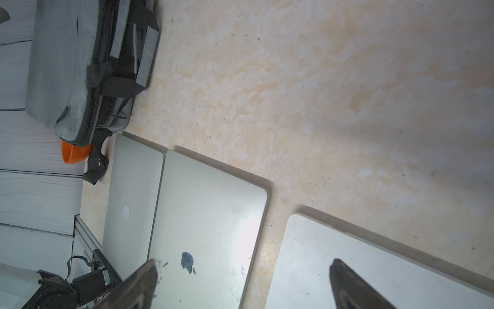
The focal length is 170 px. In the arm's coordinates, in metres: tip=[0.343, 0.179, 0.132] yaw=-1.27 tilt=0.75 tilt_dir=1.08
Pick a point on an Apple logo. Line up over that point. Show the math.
Apple logo: pixel (187, 260)
Where the gripper would land: (302, 215)
Gap right in the picture ≈ -0.182 m
Gap up in the picture ≈ -0.092 m
Picture right, in the arm's axes = (cos(yaw), sin(yaw)) = (cos(-1.27), sin(-1.27)) = (0.296, -0.955)
Picture up, in the arm's axes = (-sin(yaw), cos(yaw)) = (0.955, 0.296)
Move = gap right × picture right + gap up × picture up = -0.182 × (0.296, -0.955) + (-0.092) × (0.955, 0.296) = (-0.142, 0.147) m
Goal = tip + move = (0.343, 0.179) + (-0.142, 0.147) = (0.201, 0.326) m
Distance to move = √((-0.142)² + 0.147²) = 0.204 m
Lined up before moving (within 0.02 m)? 0.204 ≥ 0.02, so no
